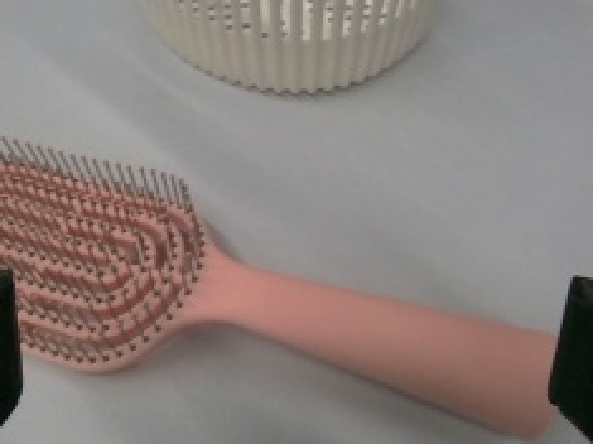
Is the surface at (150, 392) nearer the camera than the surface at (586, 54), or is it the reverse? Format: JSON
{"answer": "surface at (150, 392)"}
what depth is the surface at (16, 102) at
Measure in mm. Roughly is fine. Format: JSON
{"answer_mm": 245}
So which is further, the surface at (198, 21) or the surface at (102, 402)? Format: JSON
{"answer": "surface at (198, 21)"}
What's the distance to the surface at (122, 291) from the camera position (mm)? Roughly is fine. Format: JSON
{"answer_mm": 176}
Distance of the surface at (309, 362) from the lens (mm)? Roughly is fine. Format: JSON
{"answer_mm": 178}
